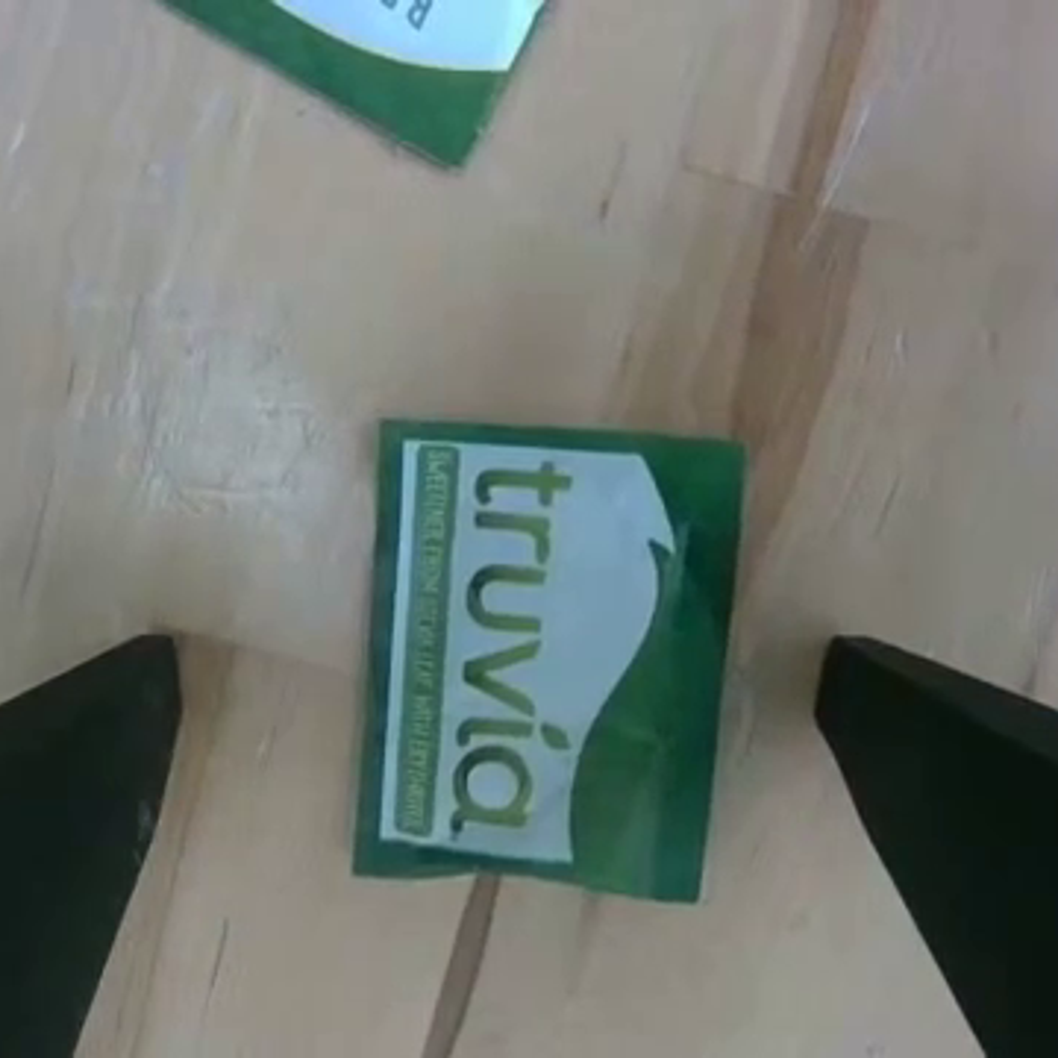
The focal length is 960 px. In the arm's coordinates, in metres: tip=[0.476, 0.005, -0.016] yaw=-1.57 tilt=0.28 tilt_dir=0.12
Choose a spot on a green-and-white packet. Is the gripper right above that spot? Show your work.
Green-and-white packet: at (553, 662)
Going straight down, the gripper lands at: (527, 693)
Offset right in the image ≈ 0.003 m
Offset up in the image ≈ 0.004 m
Image right, in the arm's axes = (cos(yaw), sin(yaw)) = (cos(-1.57), sin(-1.57)) = (0.001, -1.000)
Image up, in the arm's axes = (-sin(yaw), cos(yaw)) = (1.000, 0.001)
Move = offset right × image right + offset up × image up = 0.003 × (0.001, -1.000) + 0.004 × (1.000, 0.001) = (0.004, -0.003) m
Target = tip + move = (0.476, 0.005) + (0.004, -0.003) = (0.480, 0.002) m
Length of the move = √(0.004² + (-0.003)²) = 0.005 m
Lined up (within 0.02 m)? 0.005 < 0.02, so yes
